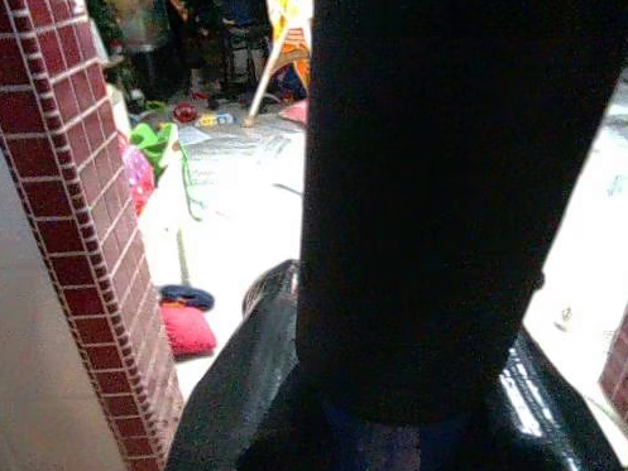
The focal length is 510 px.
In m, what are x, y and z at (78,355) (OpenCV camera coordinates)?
(-0.317, 0.162, 0.694)

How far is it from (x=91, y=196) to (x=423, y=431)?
596mm

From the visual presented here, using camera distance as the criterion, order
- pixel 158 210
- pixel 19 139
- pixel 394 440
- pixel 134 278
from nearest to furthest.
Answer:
pixel 394 440
pixel 19 139
pixel 134 278
pixel 158 210

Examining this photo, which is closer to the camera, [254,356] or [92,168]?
[254,356]

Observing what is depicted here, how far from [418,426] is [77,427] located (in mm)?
849

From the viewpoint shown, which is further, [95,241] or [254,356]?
[95,241]

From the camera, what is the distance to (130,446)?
0.786 m

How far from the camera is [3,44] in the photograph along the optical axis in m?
0.487

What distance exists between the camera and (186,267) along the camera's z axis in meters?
1.273

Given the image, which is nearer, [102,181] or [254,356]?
[254,356]

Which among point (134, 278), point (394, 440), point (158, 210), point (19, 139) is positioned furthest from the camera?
point (158, 210)

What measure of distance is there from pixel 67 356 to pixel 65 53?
391 mm

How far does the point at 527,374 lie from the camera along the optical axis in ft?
0.209

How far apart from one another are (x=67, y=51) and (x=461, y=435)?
1.989 ft

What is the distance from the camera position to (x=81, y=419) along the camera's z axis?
30.14 inches

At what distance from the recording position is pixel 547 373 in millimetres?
65

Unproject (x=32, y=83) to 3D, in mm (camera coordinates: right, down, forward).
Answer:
(-271, -146, 503)

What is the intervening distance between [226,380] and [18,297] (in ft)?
2.247

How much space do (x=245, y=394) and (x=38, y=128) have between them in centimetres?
55.0

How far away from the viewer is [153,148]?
1076 mm

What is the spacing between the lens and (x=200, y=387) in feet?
0.216

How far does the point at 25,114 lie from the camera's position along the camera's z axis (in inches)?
20.35

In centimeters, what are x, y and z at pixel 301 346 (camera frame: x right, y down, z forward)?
(-0.2, 1.4, 6.3)
